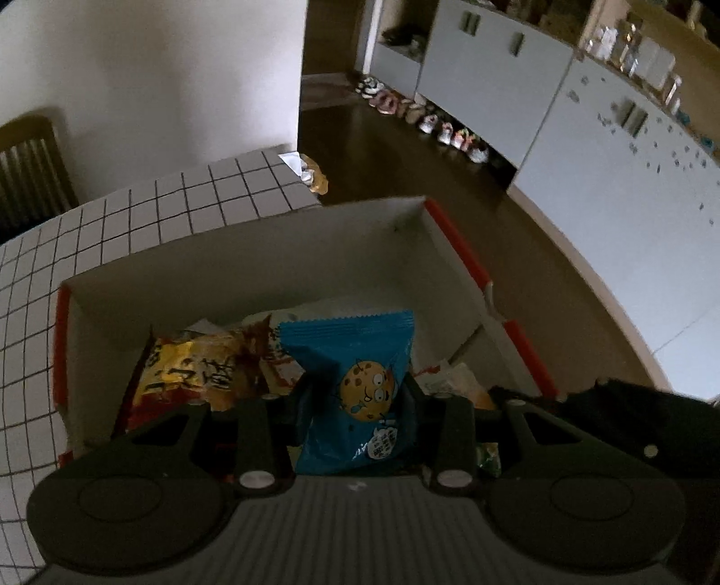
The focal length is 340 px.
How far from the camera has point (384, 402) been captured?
0.437ft

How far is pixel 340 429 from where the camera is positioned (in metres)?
0.133

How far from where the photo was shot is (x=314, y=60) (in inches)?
86.40

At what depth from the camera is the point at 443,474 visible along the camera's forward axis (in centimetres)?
6.1

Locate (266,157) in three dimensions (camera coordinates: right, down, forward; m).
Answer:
(-0.122, -0.194, 0.415)

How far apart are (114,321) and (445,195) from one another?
1.686 metres

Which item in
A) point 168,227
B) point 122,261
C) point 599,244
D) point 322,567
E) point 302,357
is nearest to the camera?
point 322,567

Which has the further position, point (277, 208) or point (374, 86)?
point (374, 86)

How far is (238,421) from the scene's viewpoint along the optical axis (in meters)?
0.083

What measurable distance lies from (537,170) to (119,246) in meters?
1.802

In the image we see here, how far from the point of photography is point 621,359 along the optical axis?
123.8 cm

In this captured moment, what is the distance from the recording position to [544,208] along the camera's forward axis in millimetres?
1547

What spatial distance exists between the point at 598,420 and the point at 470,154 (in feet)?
6.784

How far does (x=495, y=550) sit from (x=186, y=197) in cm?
42.6

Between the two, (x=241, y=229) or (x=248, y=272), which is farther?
(x=248, y=272)

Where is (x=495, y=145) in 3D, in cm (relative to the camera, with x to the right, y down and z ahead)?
(79.6, -89.6, 167.0)

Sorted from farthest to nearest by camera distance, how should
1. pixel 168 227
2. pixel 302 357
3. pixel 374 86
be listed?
pixel 374 86 → pixel 168 227 → pixel 302 357

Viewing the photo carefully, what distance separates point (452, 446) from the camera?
0.071 meters

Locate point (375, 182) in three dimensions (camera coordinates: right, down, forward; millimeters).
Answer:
(96, -599, 1630)

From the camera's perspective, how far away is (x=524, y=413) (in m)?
0.085

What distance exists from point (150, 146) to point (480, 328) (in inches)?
42.75

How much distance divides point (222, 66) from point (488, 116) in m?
1.475

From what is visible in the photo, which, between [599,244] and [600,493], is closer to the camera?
[600,493]
